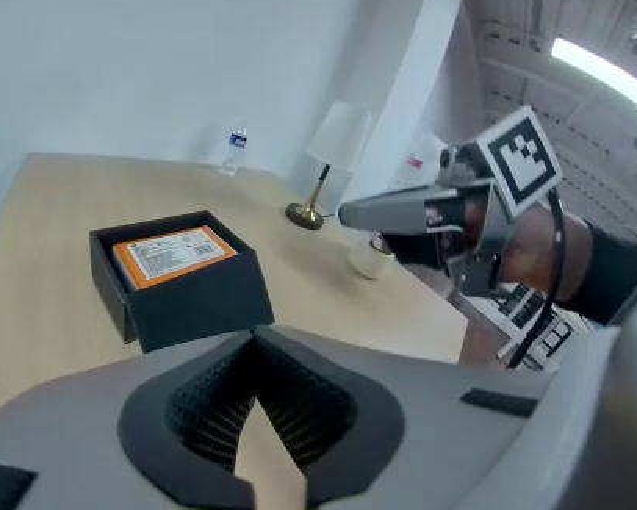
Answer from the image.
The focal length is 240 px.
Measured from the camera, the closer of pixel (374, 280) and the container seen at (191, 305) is the container seen at (191, 305).
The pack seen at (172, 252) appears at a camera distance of 26.6 centimetres.
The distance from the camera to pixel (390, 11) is 84.9 centimetres.
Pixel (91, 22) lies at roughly 23.2 centimetres from the camera.
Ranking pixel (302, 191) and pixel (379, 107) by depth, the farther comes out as pixel (302, 191).
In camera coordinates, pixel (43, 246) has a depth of 21.1 centimetres.
